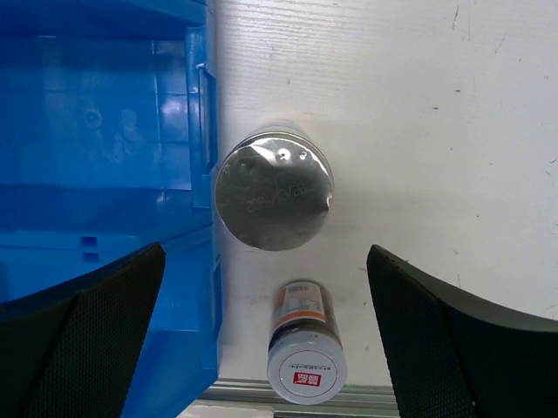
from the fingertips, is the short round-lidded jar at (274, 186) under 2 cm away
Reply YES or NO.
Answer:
NO
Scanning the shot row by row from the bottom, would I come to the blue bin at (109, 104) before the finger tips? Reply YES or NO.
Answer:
NO.
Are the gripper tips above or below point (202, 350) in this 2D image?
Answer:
The gripper tips appear above point (202, 350) in the 2D image.
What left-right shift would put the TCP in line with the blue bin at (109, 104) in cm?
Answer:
14.1 cm to the left, roughly.
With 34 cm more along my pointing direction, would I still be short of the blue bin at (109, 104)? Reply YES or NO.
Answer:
NO
